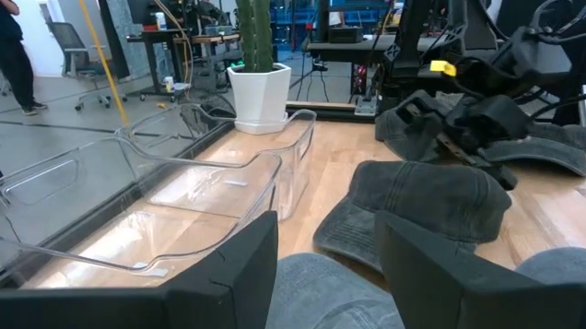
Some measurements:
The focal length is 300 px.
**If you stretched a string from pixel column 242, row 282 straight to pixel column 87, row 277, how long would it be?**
approximately 13.3 in

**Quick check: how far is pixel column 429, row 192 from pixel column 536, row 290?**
approximately 10.8 in

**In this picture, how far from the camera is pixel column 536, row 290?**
approximately 1.6 in

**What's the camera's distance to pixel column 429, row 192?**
approximately 11.6 in

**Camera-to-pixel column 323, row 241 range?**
approximately 12.8 in

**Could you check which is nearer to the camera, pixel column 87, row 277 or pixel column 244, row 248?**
pixel column 244, row 248

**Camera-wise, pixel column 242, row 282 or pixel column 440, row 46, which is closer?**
pixel column 242, row 282

